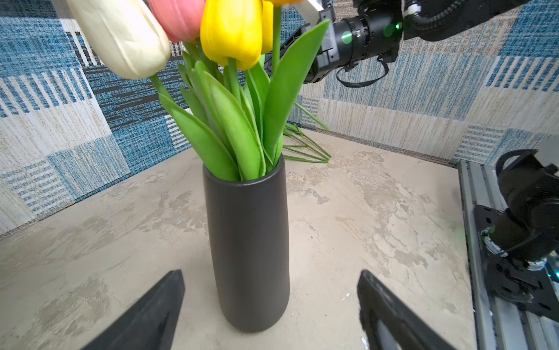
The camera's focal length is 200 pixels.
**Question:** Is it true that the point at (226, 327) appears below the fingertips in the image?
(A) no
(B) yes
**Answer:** B

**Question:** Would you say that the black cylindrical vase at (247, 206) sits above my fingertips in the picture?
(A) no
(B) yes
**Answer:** B

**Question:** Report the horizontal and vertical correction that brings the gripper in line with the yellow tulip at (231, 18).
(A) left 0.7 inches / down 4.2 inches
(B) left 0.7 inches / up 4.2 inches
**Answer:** B

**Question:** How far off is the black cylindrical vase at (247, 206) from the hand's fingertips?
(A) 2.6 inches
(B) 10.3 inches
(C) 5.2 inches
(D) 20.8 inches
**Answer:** A

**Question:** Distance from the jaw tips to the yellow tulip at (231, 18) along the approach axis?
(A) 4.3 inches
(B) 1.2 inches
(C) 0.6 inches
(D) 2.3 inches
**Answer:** D

